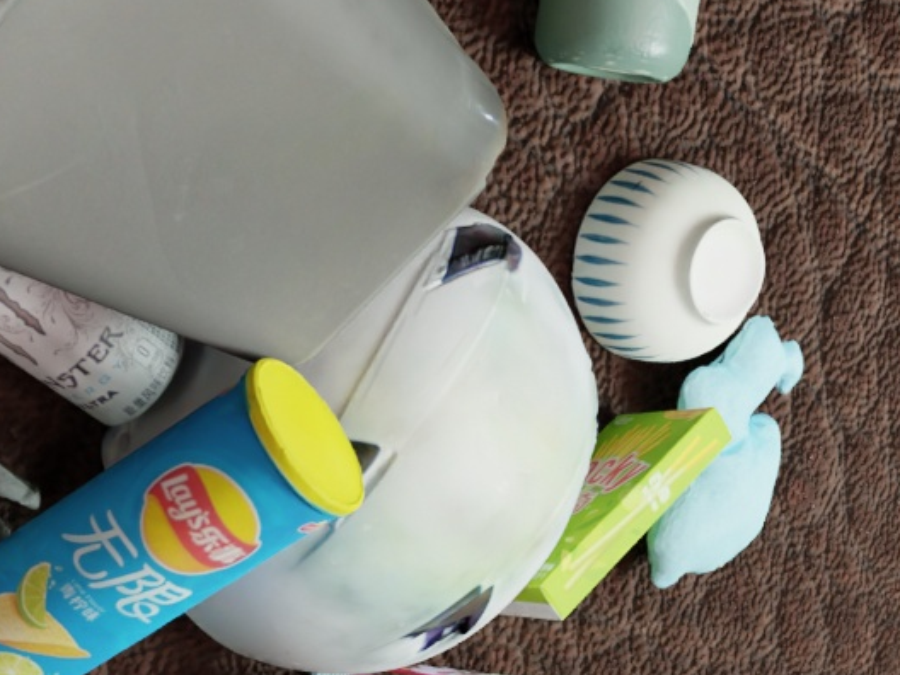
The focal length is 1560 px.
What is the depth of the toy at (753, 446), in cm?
94.8
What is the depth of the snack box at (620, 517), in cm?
86.0
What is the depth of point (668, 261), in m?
0.852
